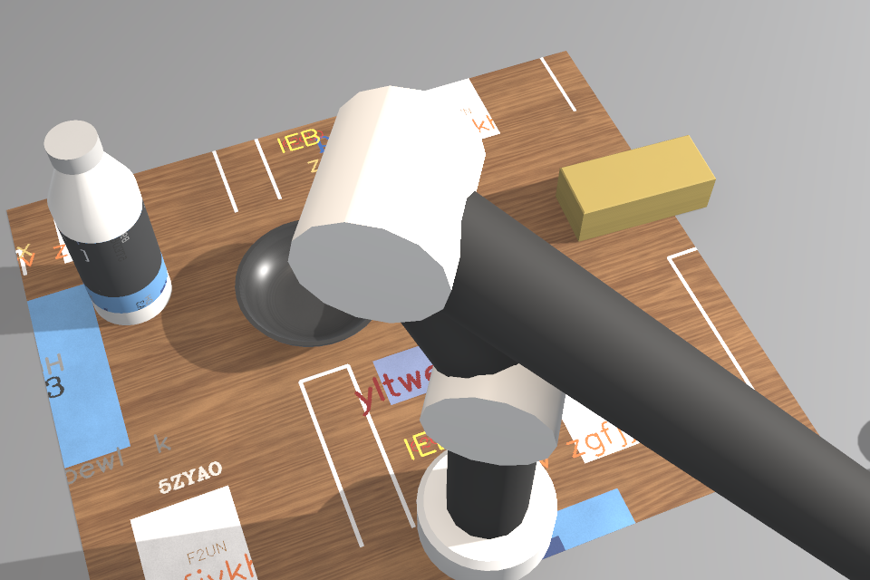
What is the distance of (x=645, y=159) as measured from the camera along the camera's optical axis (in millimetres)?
775

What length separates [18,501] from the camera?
66.4 cm

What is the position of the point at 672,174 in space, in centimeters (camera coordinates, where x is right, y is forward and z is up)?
(16.7, 76.8, 8.1)

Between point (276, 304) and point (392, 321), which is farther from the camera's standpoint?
point (276, 304)

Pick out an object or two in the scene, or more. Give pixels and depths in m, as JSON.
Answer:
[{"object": "block", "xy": [634, 188], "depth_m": 0.761}]

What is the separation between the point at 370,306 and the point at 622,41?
54.4 centimetres

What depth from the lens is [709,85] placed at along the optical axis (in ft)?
2.830

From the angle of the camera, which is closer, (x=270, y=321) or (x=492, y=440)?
(x=492, y=440)

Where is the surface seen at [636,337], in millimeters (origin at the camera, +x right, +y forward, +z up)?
(81, 439, -19)

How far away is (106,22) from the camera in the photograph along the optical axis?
2.955 ft

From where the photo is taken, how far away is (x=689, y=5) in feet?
3.000

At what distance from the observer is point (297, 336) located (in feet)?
2.366

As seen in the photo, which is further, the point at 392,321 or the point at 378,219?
the point at 392,321

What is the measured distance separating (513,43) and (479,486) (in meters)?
0.449

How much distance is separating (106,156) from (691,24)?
50.0 cm

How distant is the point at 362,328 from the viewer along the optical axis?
0.705 metres

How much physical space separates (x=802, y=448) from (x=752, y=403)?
0.106ft

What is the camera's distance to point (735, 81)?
866 mm
